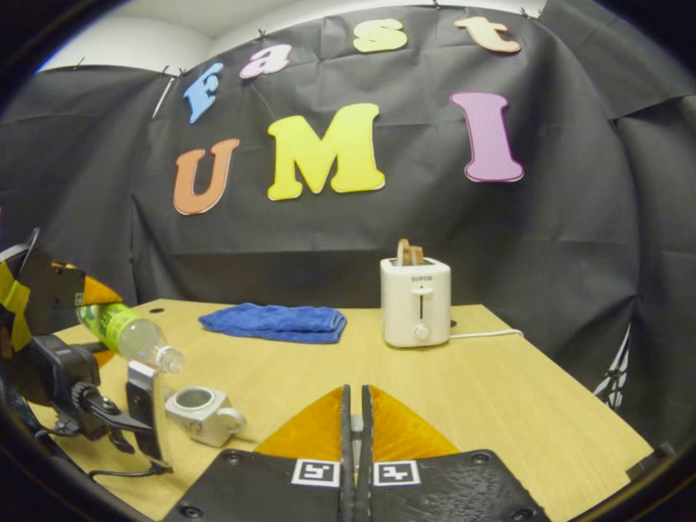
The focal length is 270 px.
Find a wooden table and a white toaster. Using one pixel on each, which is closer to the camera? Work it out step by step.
Wooden table: at (494, 405), depth ≈ 26.9 cm
White toaster: at (415, 300), depth ≈ 46.5 cm
Depths: 26.9 < 46.5
Answer: wooden table
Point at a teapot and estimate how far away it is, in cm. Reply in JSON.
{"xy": [201, 410], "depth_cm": 19.3}
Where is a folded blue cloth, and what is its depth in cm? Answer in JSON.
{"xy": [273, 321], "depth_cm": 59.6}
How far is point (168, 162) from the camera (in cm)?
84.9
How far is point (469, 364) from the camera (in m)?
0.393
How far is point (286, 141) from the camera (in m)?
0.741
